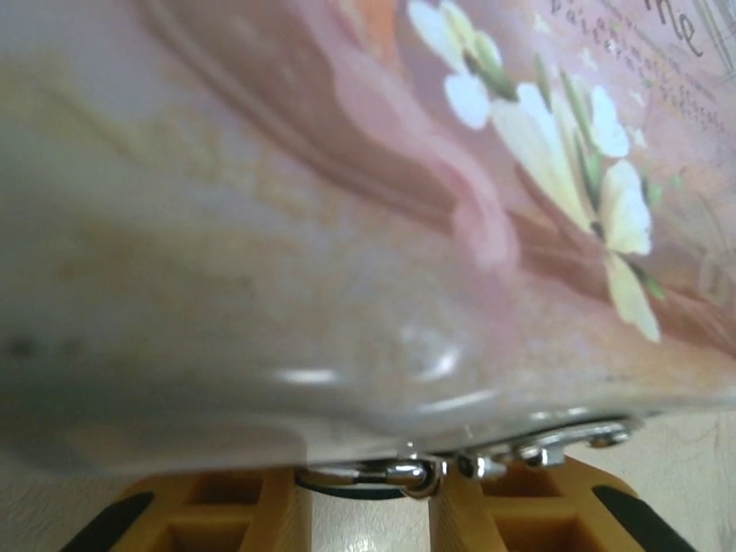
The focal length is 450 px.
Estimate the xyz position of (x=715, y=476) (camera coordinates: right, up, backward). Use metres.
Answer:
(0.182, -0.104, -0.231)

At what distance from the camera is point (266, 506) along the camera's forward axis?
0.06 m

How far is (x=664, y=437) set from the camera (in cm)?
21.1

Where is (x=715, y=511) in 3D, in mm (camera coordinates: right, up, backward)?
(174, -116, -221)

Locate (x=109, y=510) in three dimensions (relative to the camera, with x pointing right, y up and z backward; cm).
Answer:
(-3.4, -3.2, -6.0)

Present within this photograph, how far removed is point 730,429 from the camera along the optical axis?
25.9 cm

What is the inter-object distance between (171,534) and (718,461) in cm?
28.7

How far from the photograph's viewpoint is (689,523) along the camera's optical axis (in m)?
0.20

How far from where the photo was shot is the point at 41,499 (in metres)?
0.08

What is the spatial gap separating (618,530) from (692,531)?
0.683 ft

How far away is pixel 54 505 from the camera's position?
0.256ft

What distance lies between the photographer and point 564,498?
60mm

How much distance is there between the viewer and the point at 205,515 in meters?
0.06

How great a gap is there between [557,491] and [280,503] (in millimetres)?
38

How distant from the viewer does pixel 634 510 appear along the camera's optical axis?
58mm

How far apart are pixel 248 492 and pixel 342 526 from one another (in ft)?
0.15
